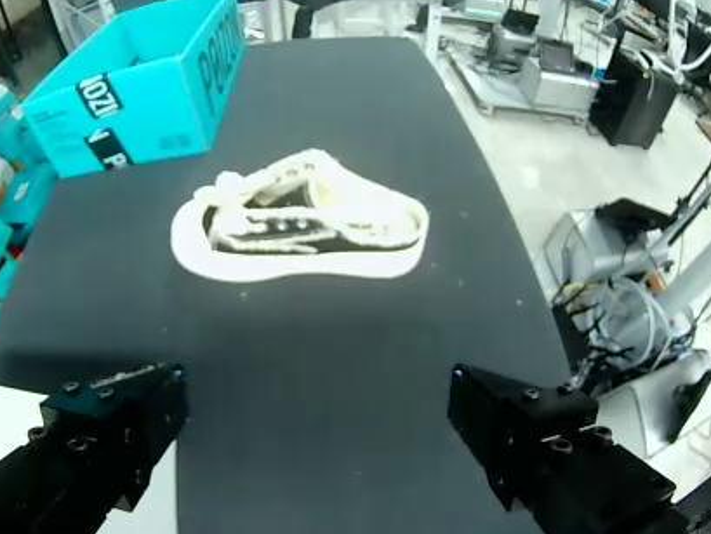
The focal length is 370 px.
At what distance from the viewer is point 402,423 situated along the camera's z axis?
11.53 inches

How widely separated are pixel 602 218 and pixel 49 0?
172.68 inches

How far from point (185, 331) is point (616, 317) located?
1.12m

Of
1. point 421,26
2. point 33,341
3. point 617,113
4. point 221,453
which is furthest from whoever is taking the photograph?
point 617,113

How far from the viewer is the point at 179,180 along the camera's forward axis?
447mm

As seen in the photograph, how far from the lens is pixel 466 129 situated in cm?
51.9

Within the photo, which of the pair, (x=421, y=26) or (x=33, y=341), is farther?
(x=421, y=26)

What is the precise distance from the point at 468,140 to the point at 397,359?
0.35 meters

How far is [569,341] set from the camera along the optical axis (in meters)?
0.97

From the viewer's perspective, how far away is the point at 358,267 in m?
0.36

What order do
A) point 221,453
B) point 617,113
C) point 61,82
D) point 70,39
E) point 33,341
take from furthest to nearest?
point 70,39
point 617,113
point 61,82
point 33,341
point 221,453

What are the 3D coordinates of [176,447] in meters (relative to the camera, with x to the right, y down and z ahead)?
(-0.152, 0.163, 0.268)

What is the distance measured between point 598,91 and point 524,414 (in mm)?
2400

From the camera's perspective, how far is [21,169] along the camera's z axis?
129.6 centimetres

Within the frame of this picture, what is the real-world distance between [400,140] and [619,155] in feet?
6.51

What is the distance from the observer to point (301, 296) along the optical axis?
0.36m

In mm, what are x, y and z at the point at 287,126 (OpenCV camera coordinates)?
(-98, -209, 512)

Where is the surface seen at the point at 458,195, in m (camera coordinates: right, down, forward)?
(0.129, -0.086, 0.439)

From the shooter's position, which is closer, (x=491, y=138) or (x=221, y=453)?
(x=221, y=453)

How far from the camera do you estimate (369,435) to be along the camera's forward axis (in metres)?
0.29

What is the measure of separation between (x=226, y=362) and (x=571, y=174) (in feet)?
5.91

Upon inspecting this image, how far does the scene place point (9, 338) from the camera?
300 mm
